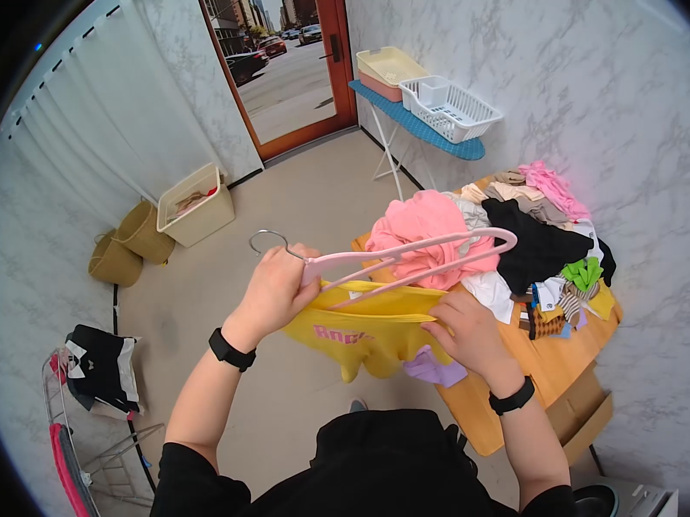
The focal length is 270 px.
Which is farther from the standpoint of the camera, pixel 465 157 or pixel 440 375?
pixel 465 157

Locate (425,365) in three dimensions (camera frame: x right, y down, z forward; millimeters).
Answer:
(201, 269, 609)

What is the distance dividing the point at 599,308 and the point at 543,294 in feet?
0.899

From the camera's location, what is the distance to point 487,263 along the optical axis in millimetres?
659

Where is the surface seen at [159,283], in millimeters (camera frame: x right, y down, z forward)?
(-1531, 173, 1775)

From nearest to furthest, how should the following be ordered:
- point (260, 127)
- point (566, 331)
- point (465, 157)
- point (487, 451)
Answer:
point (487, 451) → point (566, 331) → point (465, 157) → point (260, 127)

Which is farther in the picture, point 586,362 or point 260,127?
point 260,127

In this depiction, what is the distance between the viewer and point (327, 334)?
45.0 centimetres

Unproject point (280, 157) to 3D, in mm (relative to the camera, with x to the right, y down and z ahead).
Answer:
(-559, -860, 2099)

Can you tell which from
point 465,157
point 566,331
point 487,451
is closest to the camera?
point 487,451

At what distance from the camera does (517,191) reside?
0.668m

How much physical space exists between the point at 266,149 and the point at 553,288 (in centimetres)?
215.0

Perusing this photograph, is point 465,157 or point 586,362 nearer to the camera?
point 586,362

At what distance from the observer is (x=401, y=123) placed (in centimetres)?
100.8

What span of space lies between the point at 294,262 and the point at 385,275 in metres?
0.472

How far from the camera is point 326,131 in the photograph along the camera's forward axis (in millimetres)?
2138

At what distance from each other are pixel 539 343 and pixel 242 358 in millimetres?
748

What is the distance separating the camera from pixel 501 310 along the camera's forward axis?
0.631m

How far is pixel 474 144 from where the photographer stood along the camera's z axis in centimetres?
88.6

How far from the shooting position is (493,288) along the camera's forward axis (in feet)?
2.146

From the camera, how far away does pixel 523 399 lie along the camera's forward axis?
24.2 cm

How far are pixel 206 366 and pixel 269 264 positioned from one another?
6.10 inches

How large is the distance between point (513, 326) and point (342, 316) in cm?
54.0
